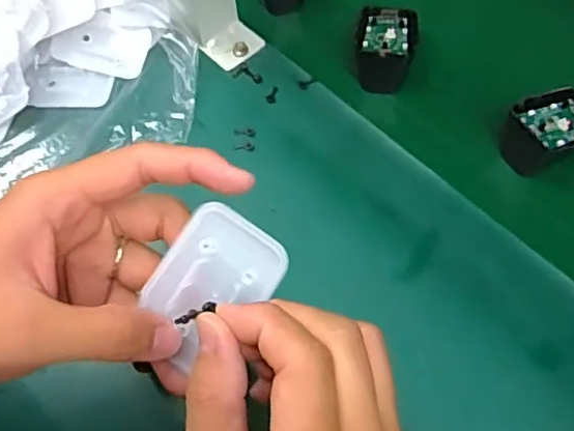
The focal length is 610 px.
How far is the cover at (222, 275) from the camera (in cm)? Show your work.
Edge pixels: (263, 231), (170, 362)
True span ≈ 6.5 cm
Span in pixels = √((263 - 170)² + (362 - 231)²) = 161 px
Depth = focal length × true span / span in pixels = 610 × 6.5 / 161 = 24.6 cm
